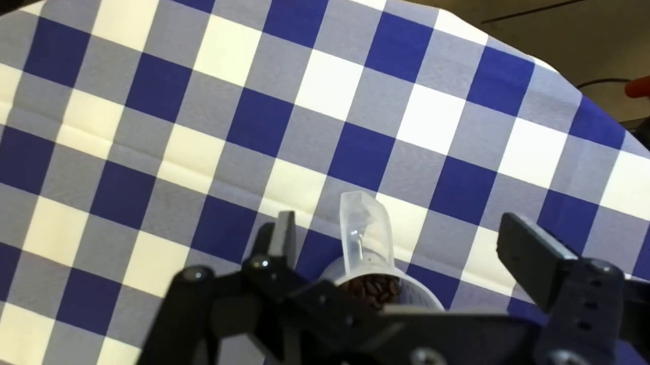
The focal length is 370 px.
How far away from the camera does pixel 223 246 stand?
0.291 m

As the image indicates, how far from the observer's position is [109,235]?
29.2cm

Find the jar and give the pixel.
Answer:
(365,233)

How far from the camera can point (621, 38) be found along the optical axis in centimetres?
86.5

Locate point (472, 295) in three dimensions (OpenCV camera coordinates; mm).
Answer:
(114, 88, 289)

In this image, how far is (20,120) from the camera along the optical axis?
0.955ft

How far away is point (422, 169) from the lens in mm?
288

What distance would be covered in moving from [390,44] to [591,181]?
18.6 centimetres

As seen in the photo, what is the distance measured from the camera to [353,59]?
0.288 m

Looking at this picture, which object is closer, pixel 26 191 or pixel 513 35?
pixel 26 191

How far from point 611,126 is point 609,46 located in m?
0.780

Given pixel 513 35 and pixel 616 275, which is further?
pixel 513 35

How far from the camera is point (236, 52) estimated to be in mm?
289

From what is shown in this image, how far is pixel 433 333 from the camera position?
0.278 ft

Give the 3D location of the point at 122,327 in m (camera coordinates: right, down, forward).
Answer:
(-0.158, 0.114, 0.293)

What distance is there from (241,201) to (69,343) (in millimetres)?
176

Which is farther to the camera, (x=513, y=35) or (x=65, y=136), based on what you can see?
(x=513, y=35)

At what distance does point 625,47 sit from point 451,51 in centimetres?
86.1
